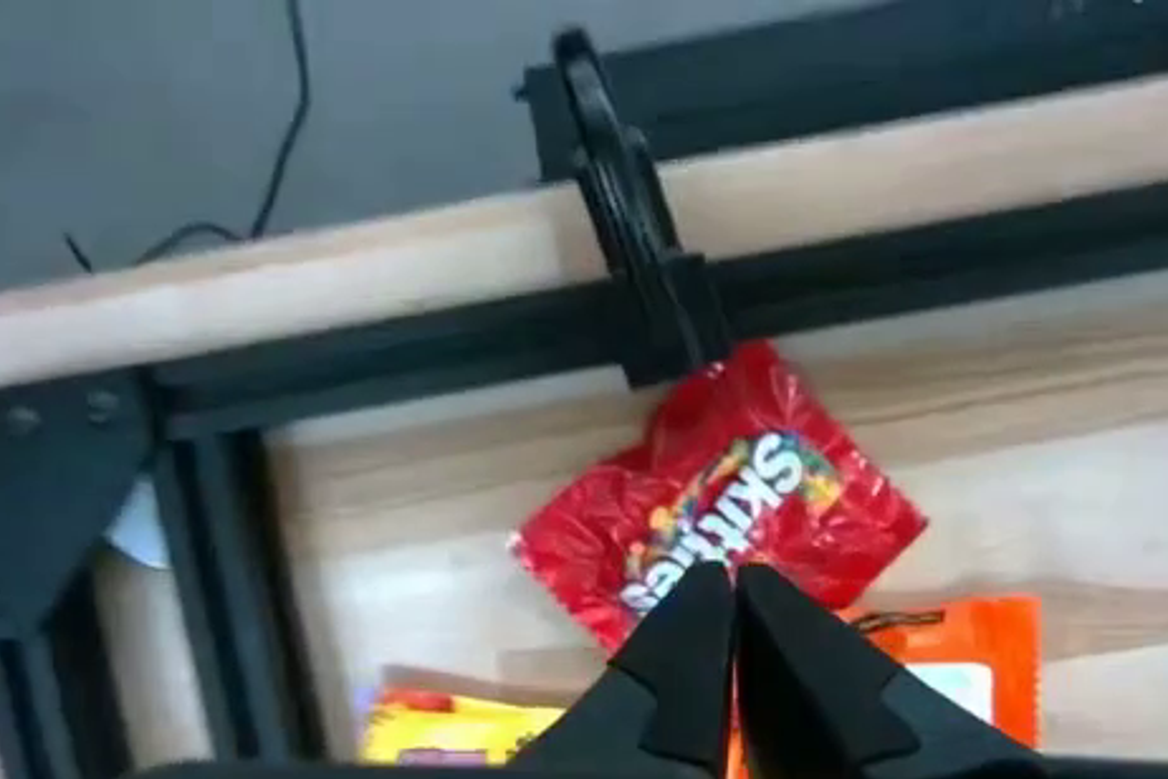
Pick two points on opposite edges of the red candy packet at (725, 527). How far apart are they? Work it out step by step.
Physical size ≈ 8.0 cm
Opposite edges: (601, 642), (838, 425)
Apparent size = √((838 - 601)² + (642 - 425)²) = 321 px
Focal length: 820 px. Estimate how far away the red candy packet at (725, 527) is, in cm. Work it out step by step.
Depth = focal length · physical size / apparent size = 820 · 8.0 / 321 = 20.4 cm
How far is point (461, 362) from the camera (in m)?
0.194
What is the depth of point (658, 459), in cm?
20.3
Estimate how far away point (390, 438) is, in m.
0.211
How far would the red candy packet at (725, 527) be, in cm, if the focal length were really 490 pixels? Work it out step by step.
Depth = focal length · physical size / apparent size = 490 · 8.0 / 321 = 12.2 cm
